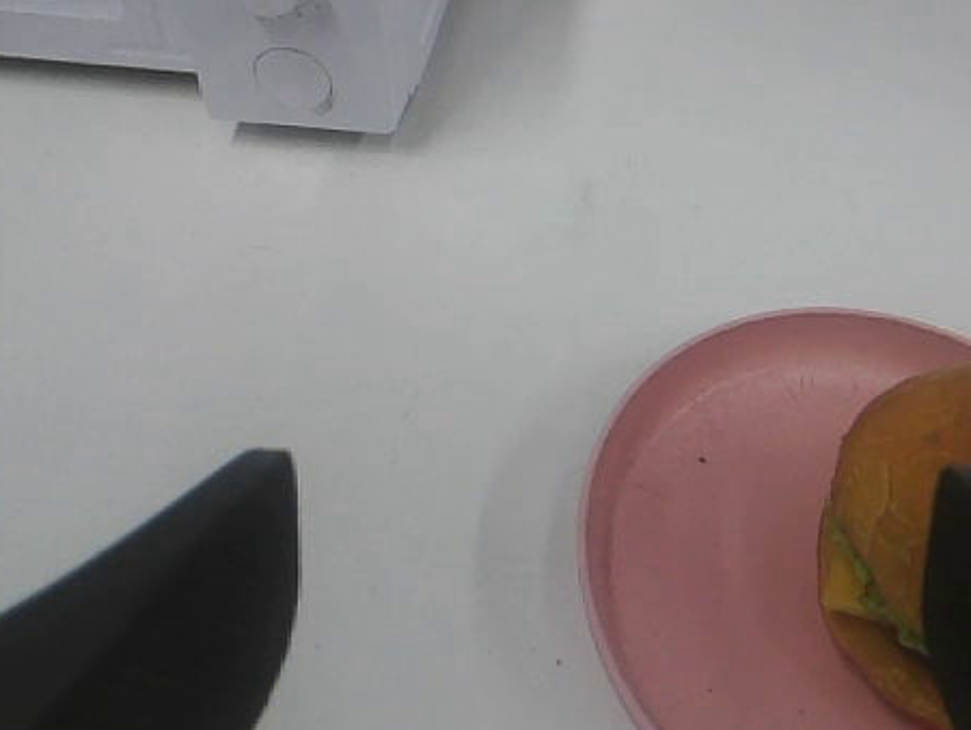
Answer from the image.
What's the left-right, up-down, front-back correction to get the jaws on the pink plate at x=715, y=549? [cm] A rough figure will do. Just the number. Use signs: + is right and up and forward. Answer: (4, -16, 22)
